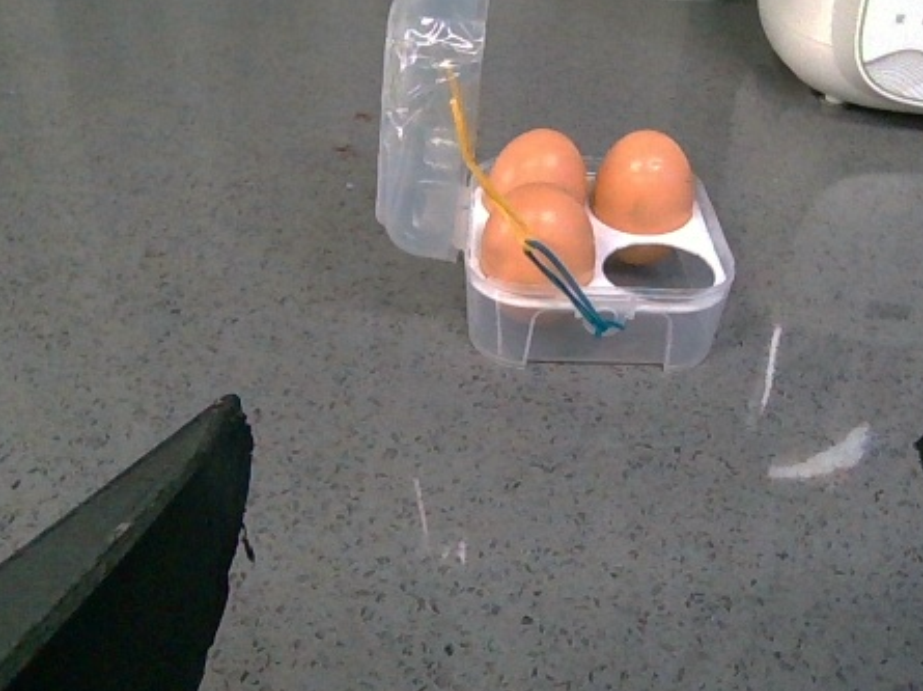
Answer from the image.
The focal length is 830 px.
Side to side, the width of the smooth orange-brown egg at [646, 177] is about 1.5 in.
